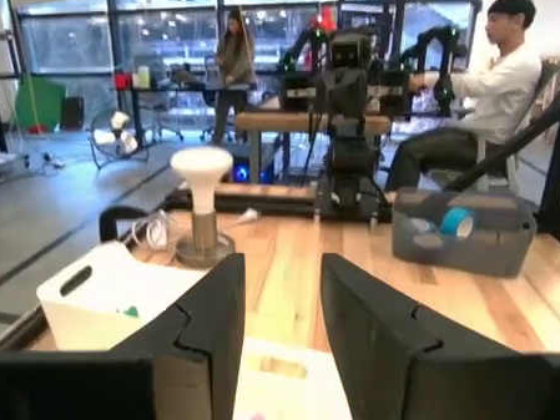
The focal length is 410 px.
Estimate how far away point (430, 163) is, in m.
2.201
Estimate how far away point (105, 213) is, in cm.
76.2
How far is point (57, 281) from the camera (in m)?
0.455
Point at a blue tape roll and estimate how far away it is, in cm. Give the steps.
Location: (458, 219)
Endpoints: (443, 219), (473, 224)
Span in the image = √((473 - 443)² + (224 - 219)²) = 30 px
Real span ≈ 4.7 cm
Depth = focal length · real span / span in the image = 410 · 4.7 / 30 = 64.2 cm
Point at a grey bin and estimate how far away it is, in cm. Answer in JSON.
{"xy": [488, 253], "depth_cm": 58.4}
